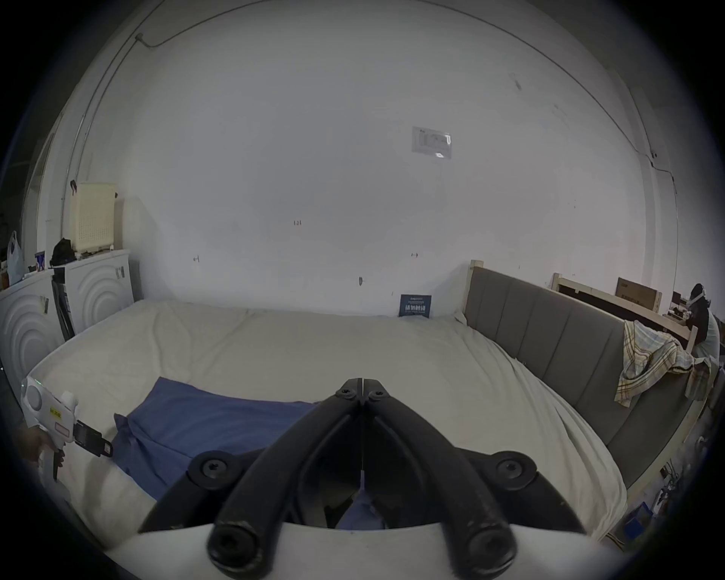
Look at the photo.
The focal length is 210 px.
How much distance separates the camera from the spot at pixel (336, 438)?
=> Looks like 2.7 inches.
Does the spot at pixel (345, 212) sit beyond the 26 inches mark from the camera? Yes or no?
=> yes
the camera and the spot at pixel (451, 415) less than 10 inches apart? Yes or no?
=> no
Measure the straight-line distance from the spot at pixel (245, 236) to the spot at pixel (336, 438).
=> About 46.4 inches.
